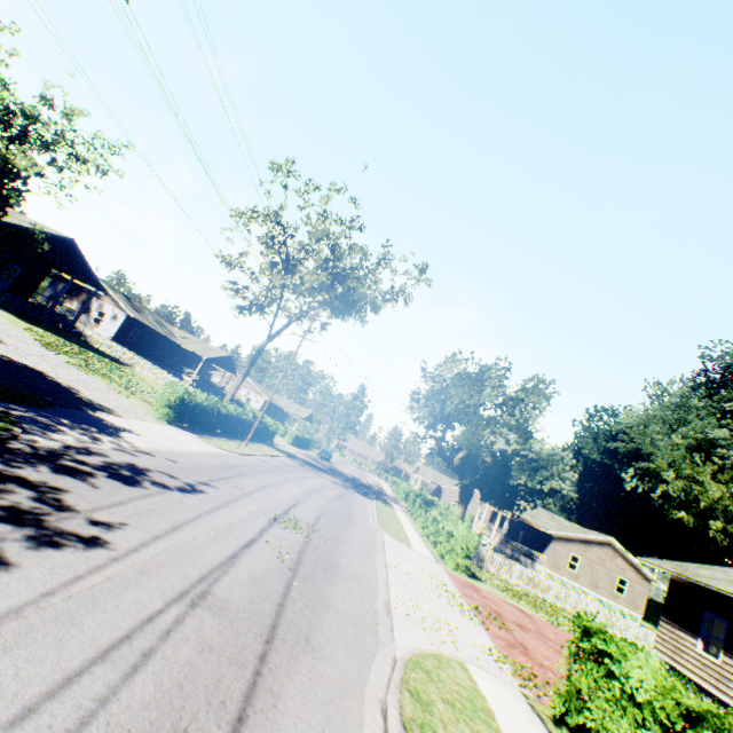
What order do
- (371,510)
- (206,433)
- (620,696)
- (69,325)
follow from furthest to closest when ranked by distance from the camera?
1. (69,325)
2. (371,510)
3. (206,433)
4. (620,696)

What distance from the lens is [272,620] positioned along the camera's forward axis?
6141 mm

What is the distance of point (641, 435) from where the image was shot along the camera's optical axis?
49250 millimetres

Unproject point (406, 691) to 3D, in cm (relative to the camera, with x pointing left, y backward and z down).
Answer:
(-63, -581, 515)

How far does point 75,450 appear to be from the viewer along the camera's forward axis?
939cm

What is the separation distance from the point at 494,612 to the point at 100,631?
14.1 metres

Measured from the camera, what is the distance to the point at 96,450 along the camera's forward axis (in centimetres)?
1020

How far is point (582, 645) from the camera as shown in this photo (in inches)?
293

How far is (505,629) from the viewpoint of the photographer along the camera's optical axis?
1243cm

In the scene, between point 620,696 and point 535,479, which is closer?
point 620,696

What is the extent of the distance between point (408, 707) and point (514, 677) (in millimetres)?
4939

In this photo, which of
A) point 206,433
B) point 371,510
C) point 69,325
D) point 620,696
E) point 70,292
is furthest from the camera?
point 70,292

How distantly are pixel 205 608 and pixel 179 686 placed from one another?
1.64 metres

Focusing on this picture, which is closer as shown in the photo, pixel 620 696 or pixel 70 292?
pixel 620 696

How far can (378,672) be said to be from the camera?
20.0 ft

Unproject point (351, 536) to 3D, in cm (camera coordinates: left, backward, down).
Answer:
(62, -1475, 684)

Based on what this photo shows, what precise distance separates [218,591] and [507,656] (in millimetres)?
8368

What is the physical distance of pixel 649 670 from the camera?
19.6 ft

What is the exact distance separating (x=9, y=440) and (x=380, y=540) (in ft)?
45.4

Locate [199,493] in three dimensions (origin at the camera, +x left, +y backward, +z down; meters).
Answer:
(4.96, -10.91, 3.77)

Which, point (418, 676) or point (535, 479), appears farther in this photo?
point (535, 479)

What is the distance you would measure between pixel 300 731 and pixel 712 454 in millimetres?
58231

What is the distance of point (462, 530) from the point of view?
1878 cm
